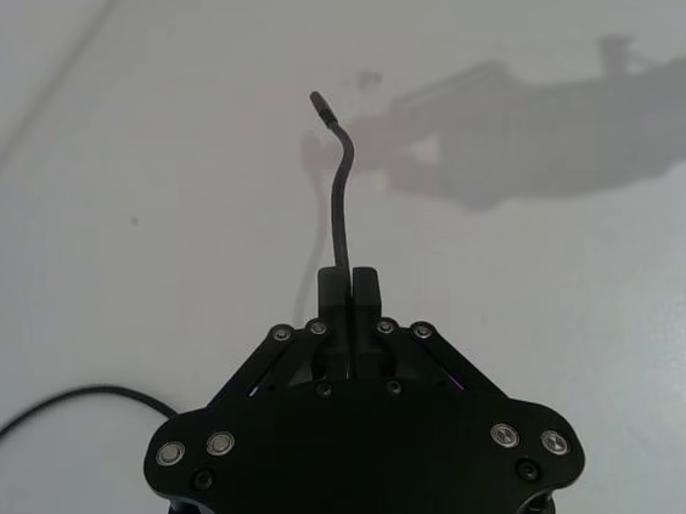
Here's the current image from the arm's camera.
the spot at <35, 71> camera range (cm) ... 41.6
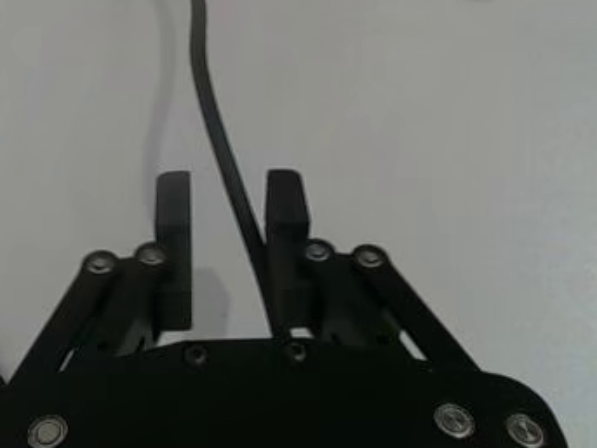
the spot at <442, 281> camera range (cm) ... 21.3
